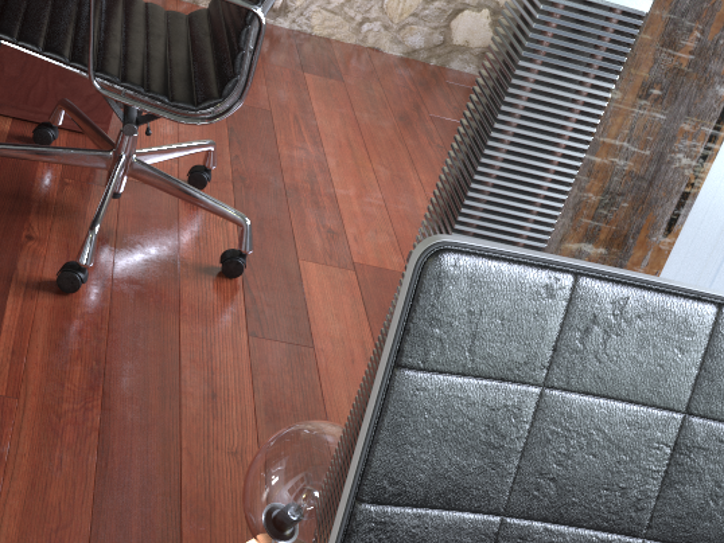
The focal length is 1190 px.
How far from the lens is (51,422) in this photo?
6.77 feet

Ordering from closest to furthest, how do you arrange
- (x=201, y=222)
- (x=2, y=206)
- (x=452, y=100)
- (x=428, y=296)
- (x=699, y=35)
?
1. (x=428, y=296)
2. (x=699, y=35)
3. (x=2, y=206)
4. (x=201, y=222)
5. (x=452, y=100)

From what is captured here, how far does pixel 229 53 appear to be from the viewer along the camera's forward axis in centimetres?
241

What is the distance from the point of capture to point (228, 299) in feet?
8.46

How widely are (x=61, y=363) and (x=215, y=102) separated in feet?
1.89

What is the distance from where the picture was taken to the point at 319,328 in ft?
8.51

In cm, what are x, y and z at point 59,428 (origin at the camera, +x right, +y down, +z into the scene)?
(-51, 26, 206)

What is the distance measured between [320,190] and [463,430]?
2.18m

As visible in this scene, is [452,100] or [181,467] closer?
[181,467]

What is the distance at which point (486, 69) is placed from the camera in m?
1.32

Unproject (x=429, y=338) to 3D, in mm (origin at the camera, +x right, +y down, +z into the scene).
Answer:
(56, 54, 1002)

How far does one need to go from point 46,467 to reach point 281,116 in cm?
178

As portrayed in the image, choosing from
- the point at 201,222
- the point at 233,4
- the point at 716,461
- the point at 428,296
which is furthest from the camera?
the point at 201,222

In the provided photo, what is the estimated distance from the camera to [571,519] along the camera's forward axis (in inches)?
43.3

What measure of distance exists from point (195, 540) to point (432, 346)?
1054 mm

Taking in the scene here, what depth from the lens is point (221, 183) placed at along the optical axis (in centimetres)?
303

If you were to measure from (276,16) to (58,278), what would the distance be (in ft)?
6.90

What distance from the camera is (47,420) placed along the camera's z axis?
81.4 inches

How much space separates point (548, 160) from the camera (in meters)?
1.30

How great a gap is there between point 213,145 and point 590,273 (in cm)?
197

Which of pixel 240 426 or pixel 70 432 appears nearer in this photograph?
pixel 70 432

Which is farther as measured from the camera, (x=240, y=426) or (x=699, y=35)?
(x=240, y=426)

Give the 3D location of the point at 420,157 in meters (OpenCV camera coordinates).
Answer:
(0.18, -0.34, 3.60)
